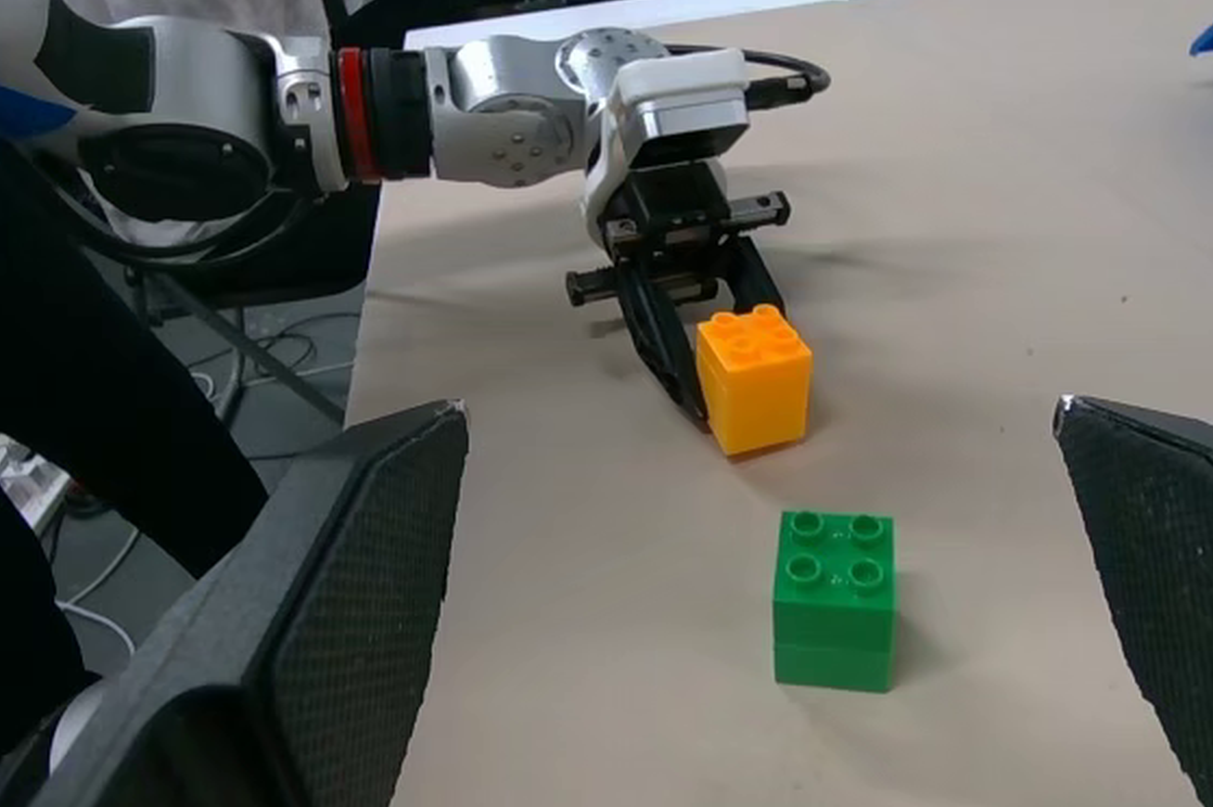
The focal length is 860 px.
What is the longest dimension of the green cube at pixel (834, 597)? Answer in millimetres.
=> 46 millimetres
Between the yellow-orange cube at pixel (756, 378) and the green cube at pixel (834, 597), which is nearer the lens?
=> The green cube
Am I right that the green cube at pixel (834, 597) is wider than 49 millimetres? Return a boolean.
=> False
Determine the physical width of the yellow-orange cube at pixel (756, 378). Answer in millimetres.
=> 40 millimetres
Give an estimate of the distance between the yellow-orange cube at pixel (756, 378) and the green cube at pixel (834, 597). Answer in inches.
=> 3.5 inches
